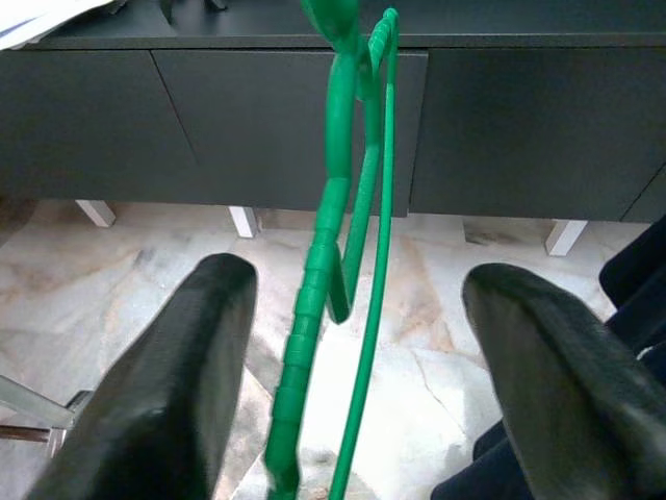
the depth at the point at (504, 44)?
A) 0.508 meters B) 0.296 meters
A
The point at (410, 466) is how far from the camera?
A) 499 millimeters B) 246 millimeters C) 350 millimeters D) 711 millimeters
D
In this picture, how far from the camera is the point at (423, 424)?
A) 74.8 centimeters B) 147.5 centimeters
A
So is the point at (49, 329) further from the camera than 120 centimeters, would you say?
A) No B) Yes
A
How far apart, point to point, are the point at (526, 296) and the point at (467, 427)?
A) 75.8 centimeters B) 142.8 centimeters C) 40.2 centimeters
A
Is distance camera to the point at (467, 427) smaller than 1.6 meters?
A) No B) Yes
B
